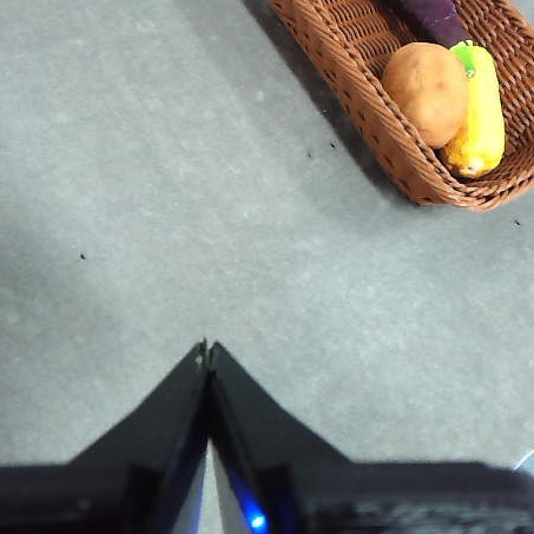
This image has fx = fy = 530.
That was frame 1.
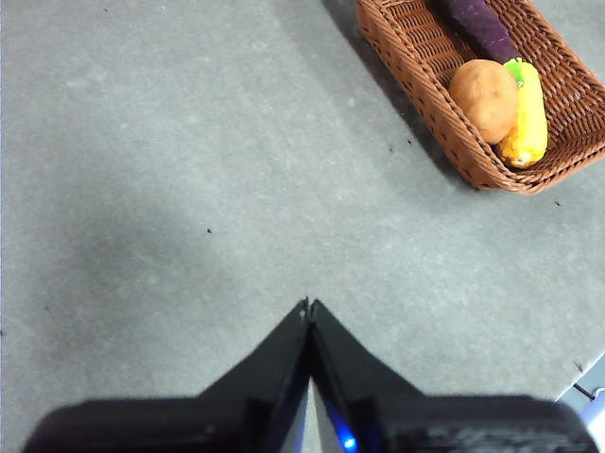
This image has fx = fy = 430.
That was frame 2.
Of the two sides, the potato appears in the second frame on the right.
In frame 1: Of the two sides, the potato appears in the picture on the right.
